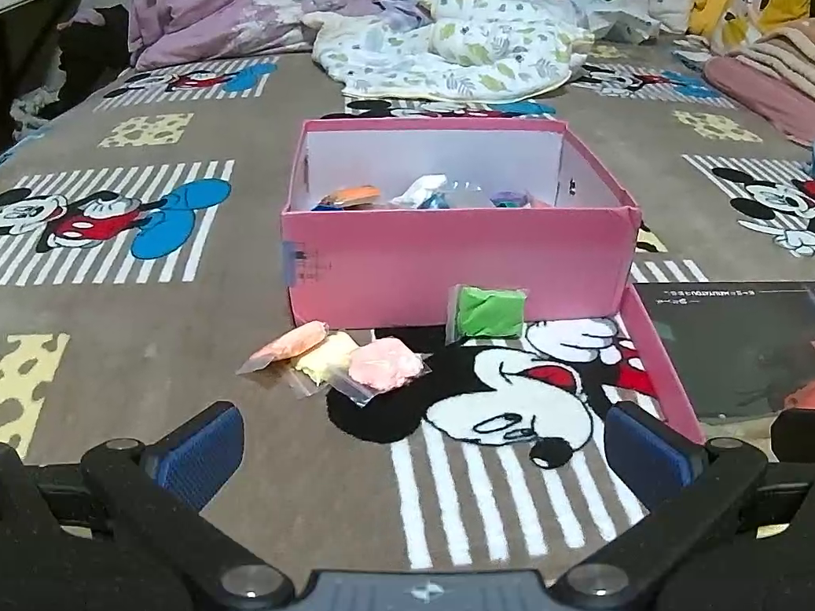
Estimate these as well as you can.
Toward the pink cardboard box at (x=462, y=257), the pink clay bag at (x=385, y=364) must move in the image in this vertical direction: up.
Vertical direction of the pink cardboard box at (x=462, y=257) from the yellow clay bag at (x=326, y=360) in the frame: up
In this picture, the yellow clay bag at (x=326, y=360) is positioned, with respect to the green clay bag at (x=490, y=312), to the left.
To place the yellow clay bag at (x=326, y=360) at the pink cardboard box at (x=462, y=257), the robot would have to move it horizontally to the right in the image.
